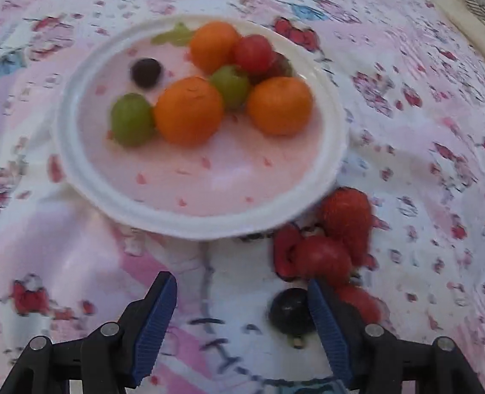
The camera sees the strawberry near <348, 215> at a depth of 138 mm.
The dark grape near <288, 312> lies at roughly 117 mm from the camera.
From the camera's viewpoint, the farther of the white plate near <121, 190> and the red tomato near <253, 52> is the red tomato.
